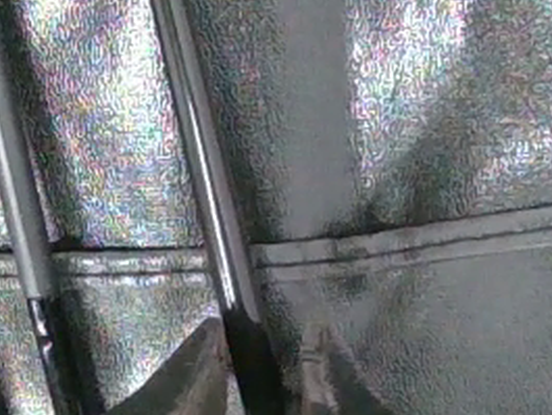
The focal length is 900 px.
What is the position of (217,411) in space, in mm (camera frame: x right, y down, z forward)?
(-8, 30, 131)

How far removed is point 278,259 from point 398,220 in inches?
0.86

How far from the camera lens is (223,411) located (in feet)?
0.471

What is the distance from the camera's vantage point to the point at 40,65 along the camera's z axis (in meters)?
0.151

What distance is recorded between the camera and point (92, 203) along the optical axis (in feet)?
0.513

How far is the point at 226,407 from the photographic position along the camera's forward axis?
0.143 meters

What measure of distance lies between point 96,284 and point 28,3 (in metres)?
0.049

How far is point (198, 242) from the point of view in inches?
6.15

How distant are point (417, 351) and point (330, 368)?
4.4cm

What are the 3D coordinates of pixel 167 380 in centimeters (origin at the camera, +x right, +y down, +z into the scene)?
(-1.4, 2.2, 11.3)

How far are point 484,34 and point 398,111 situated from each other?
18 millimetres

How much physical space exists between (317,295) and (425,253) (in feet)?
0.066

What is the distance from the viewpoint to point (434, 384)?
0.158 m

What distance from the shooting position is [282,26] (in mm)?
147

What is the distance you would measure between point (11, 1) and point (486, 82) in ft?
0.260

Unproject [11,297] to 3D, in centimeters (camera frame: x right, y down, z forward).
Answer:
(-4.7, 1.6, 15.9)

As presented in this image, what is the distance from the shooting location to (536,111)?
0.146 meters

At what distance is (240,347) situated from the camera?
151 millimetres
